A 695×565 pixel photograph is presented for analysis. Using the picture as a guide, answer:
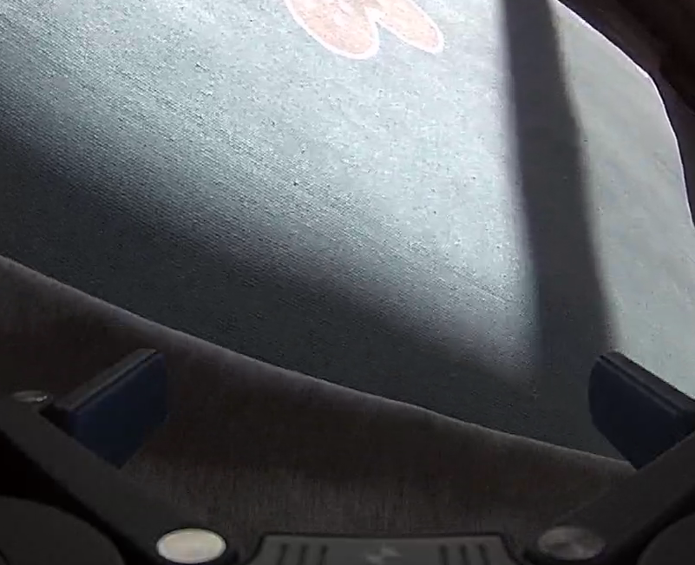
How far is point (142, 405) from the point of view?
5.13 inches

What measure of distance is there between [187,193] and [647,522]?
184 millimetres

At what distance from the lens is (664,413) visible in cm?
10.8

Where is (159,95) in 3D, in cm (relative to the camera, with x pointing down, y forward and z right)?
(-6.9, 23.1, -7.2)

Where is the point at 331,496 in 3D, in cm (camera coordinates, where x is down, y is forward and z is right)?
(6.4, 18.5, -0.5)

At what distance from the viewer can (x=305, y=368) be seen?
0.683ft

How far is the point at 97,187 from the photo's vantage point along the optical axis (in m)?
0.197

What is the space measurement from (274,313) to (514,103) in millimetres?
256

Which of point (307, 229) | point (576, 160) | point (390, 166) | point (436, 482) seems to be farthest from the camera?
point (576, 160)

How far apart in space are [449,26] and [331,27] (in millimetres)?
119

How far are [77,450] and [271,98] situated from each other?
207 millimetres

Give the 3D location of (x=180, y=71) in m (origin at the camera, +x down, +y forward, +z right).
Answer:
(-0.083, 0.242, -0.068)

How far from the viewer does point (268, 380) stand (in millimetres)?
184

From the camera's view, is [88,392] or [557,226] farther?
[557,226]

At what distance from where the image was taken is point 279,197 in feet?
0.787

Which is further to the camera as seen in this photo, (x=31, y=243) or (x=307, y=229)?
(x=307, y=229)

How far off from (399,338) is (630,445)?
12.2 cm

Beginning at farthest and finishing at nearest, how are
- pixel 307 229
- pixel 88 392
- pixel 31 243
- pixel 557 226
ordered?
pixel 557 226 > pixel 307 229 > pixel 31 243 > pixel 88 392

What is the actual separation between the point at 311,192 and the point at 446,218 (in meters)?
0.071

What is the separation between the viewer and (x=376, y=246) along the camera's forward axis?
255mm

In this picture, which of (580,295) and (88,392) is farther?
(580,295)

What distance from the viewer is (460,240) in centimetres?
28.7

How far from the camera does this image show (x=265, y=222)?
0.754ft
